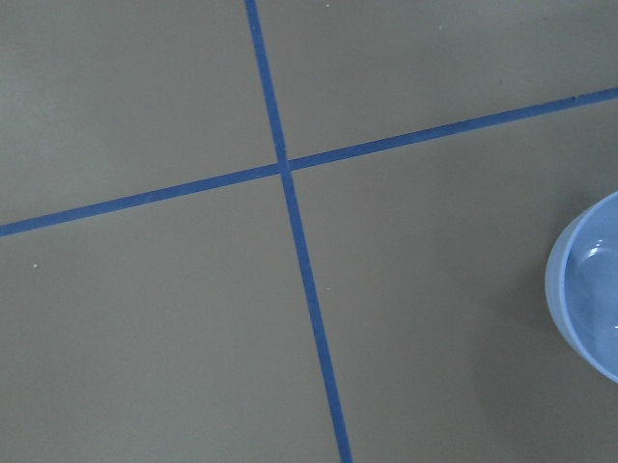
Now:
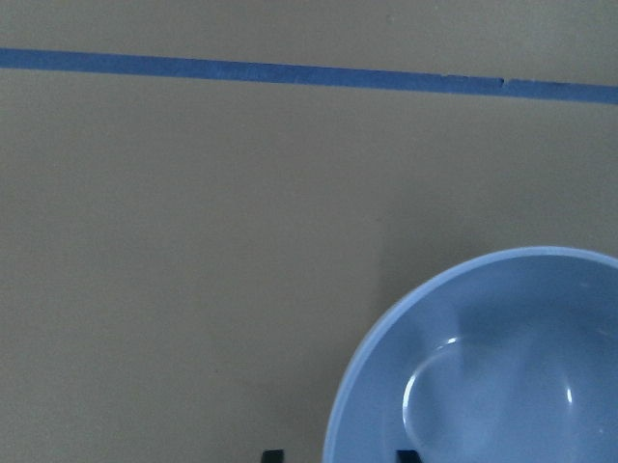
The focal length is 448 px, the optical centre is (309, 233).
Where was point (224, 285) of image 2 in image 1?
[459, 249]
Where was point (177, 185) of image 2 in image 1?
[419, 202]
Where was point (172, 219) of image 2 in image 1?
[422, 221]
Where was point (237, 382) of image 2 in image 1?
[481, 297]
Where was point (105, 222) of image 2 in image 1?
[388, 231]
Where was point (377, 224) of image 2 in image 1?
[532, 195]
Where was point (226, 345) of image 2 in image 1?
[469, 280]
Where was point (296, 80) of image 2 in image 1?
[466, 129]
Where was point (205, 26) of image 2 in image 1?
[409, 114]
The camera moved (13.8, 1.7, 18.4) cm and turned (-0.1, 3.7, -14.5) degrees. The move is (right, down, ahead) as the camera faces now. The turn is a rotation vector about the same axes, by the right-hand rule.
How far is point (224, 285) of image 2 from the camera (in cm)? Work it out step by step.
In image 1: (459, 249)
Lens distortion: small
Without the rotation = (459, 249) rotated by (0.1, -3.7, 14.5) degrees = (419, 281)
Shift in x = 419 - 224 = 195 px
Pixels from centre = 419 - 309 = 110 px
Depth = (focal length * move right - pixels from centre * move ahead) / shift = (448 * 13.8 - 110 * 18.4) / 195 = (6182.4 - 2024) / 195 = 4158.4 / 195 = 21.3 cm
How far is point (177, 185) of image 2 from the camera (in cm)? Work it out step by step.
In image 1: (419, 202)
Lens distortion: small
Without the rotation = (419, 202) rotated by (0.1, -3.7, 14.5) degrees = (393, 226)
Shift in x = 393 - 177 = 216 px
Pixels from centre = 393 - 309 = 84 px
Depth = (focal length * move right - pixels from centre * move ahead) / shift = (448 * 13.8 - 84 * 18.4) / 216 = (6182.4 - 1545.6) / 216 = 4636.8 / 216 = 21.5 cm
